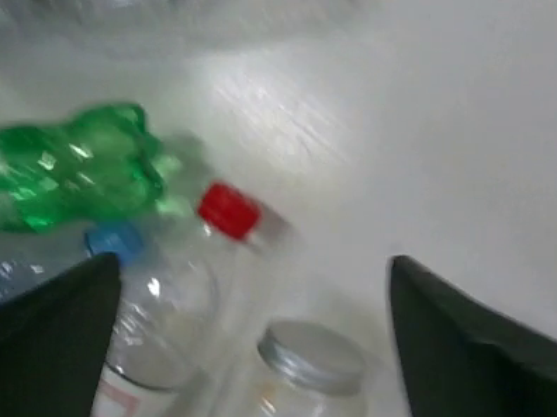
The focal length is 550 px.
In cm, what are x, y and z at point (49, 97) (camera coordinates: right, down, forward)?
(-14.5, -7.0, 34.5)

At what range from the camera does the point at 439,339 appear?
10.2 centimetres

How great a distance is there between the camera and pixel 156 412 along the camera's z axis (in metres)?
0.286

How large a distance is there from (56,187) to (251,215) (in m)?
0.101

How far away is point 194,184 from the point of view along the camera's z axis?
0.323 metres

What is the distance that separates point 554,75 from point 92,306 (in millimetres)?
256

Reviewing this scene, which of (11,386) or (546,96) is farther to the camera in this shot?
(546,96)

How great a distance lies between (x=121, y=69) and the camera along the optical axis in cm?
33.4

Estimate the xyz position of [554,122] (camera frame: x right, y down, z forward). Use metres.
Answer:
(0.140, -0.044, 0.279)

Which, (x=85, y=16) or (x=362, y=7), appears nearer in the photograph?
(x=362, y=7)

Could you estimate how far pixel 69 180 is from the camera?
0.281 meters

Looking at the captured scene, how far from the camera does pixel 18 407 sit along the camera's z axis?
9.2 centimetres

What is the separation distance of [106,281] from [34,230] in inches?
7.14

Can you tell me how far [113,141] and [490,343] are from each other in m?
0.232

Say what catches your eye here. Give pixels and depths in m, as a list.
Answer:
- red-capped bottle [149, 368]: 0.295 m

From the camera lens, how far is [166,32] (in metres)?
0.327

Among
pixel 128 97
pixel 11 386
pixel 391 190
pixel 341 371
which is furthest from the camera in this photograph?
pixel 128 97

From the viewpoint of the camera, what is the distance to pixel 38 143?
11.13 inches
